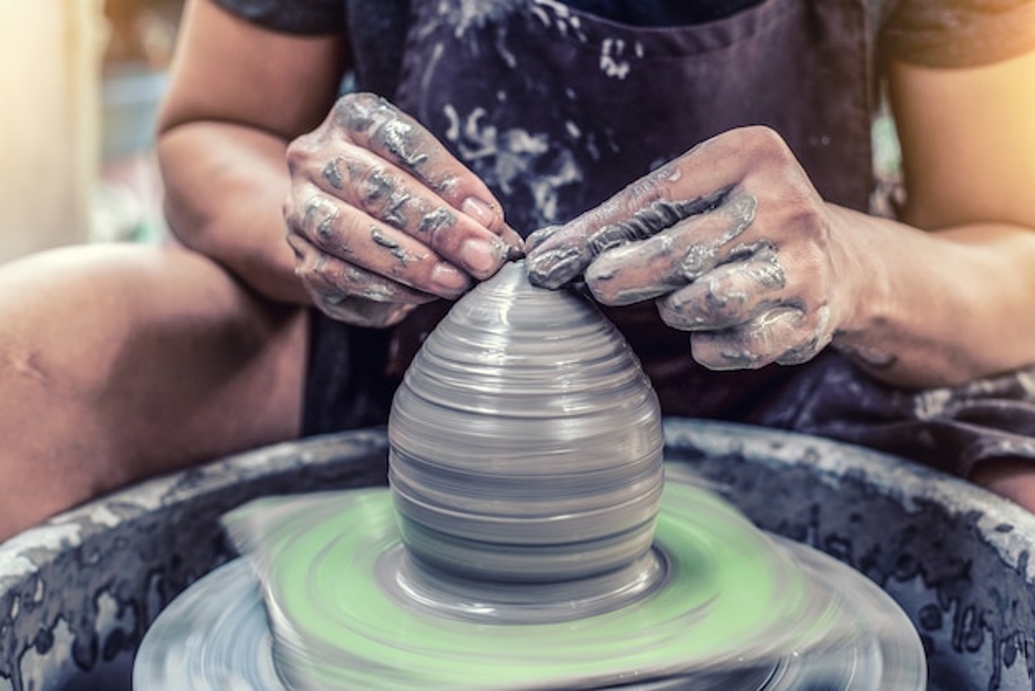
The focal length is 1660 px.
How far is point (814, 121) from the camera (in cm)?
95.6
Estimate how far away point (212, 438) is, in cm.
93.1
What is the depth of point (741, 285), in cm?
69.6
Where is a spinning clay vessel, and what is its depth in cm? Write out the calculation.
Position in the image: (524, 442)
Endpoints: (505, 266), (541, 581)
Apparent span = sqrt((541 - 505)**2 + (581 - 266)**2) = 317 px
Physical span ~ 13.5 cm
Depth = focal length * physical span / apparent span = 1660 * 13.5 / 317 = 70.7 cm
